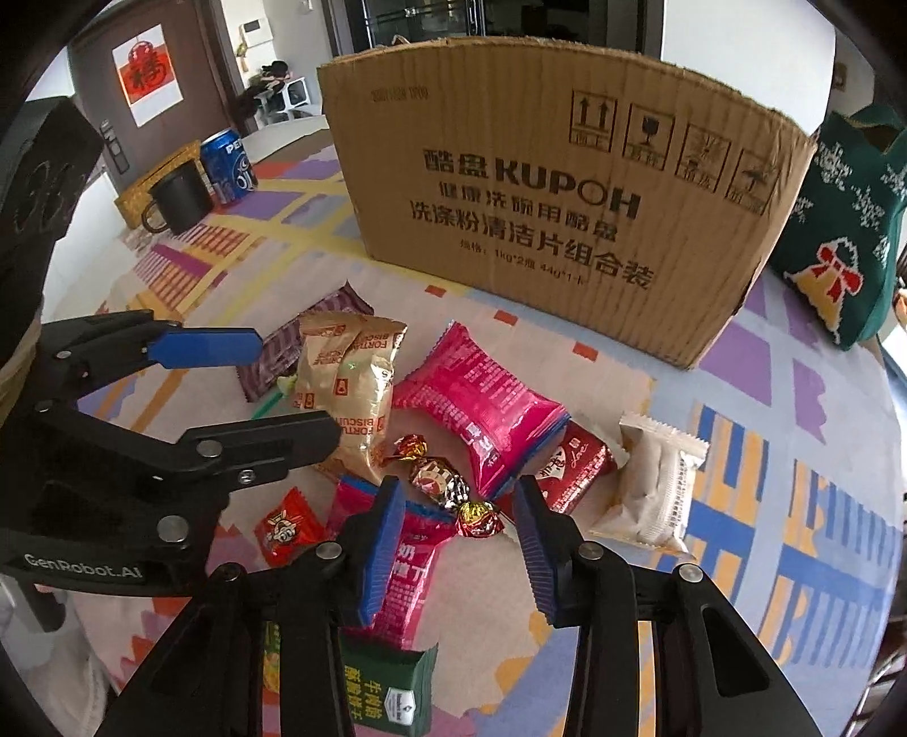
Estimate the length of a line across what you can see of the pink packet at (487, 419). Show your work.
Real size ≈ 6.4 cm
Opposite edges: (425, 360), (528, 458)
Size in the image = sqrt((528 - 425)^2 + (458 - 360)^2) = 142 px
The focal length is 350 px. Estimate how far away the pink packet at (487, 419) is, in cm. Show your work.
Distance from the camera = focal length * real size / size in the image = 350 * 6.4 / 142 = 15.8 cm
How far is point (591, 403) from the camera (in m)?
0.168
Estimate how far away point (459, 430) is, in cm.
14.1
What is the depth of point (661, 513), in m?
0.112
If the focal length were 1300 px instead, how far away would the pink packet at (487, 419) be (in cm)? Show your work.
Distance from the camera = focal length * real size / size in the image = 1300 * 6.4 / 142 = 58.6 cm
